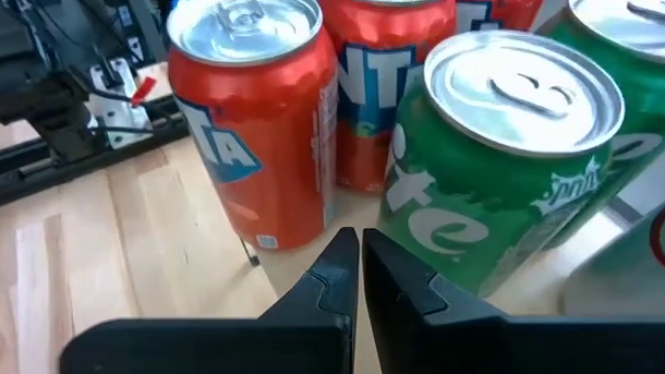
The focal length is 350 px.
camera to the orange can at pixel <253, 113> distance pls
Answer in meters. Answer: 0.120
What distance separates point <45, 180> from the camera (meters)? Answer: 0.408
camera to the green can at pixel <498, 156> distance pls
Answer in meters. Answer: 0.094
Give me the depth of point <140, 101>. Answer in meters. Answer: 0.465
